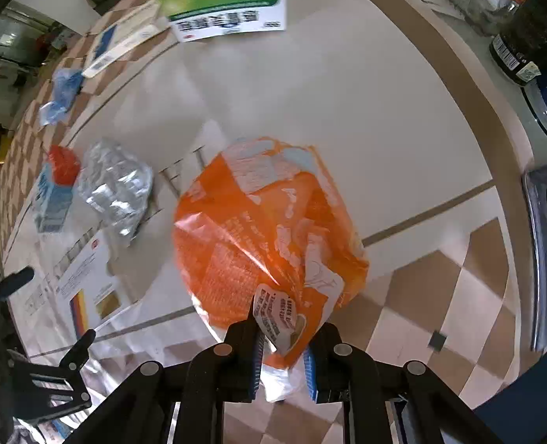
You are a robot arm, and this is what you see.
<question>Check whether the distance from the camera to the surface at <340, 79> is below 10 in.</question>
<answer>yes</answer>
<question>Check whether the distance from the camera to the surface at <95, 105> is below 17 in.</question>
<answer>yes</answer>
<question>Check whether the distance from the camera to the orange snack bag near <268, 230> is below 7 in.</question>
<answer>yes</answer>
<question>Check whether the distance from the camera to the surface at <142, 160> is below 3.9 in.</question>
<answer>no</answer>
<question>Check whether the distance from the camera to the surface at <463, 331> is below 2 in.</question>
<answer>no</answer>
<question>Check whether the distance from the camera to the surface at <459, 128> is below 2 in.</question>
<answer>no</answer>
